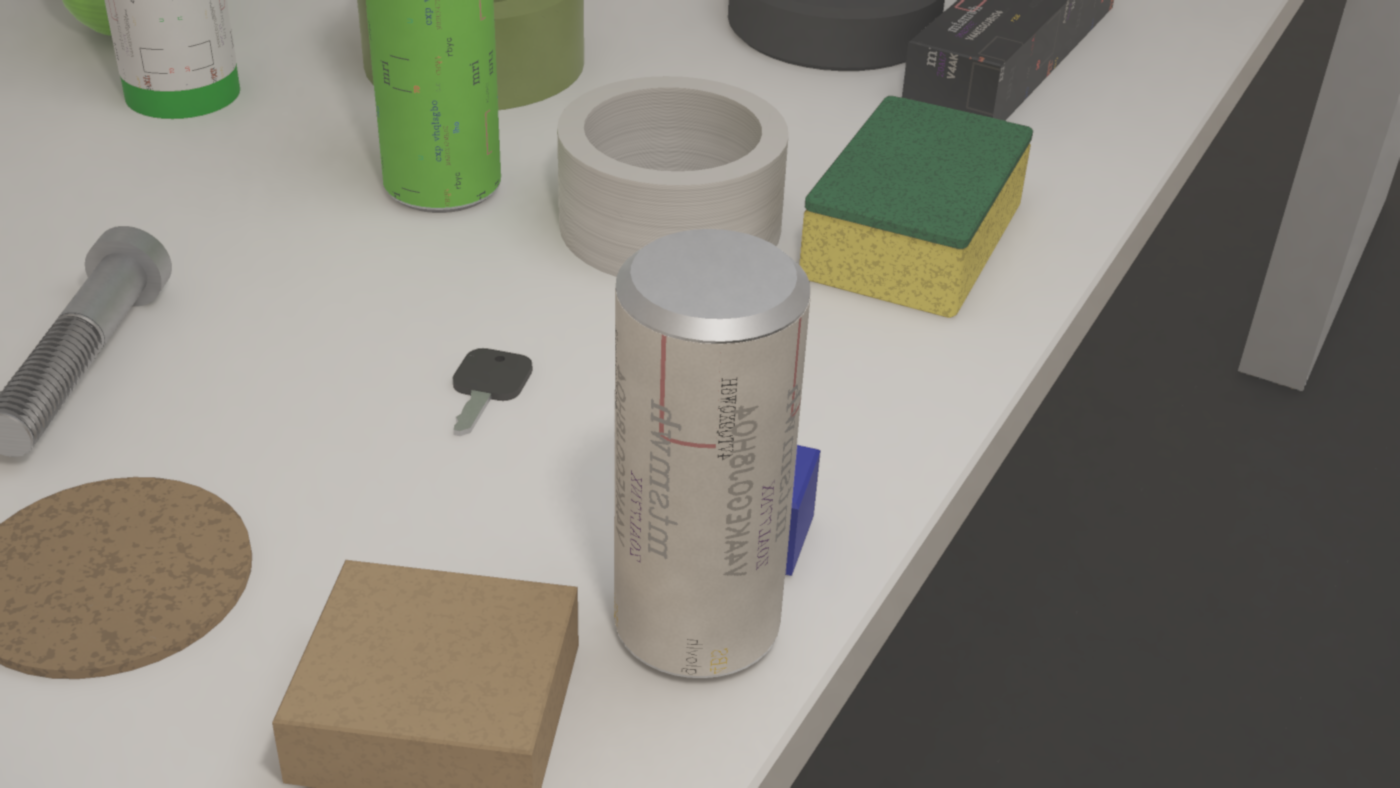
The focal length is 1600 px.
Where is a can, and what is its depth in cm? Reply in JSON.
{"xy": [705, 447], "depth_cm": 43.5}
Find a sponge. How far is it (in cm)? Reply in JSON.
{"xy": [915, 205], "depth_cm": 65.2}
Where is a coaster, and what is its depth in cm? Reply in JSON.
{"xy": [117, 576], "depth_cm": 51.6}
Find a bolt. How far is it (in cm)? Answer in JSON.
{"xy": [81, 332], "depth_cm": 59.2}
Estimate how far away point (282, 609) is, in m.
0.51
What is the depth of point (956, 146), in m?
0.69
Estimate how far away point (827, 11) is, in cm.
81.9
